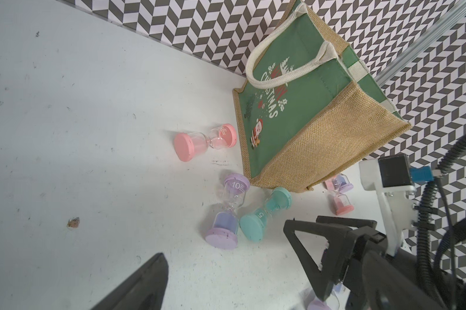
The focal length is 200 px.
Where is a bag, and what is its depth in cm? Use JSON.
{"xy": [316, 114], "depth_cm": 26.9}
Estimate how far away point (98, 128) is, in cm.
27.6
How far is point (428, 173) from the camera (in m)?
0.190
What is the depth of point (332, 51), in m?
0.256
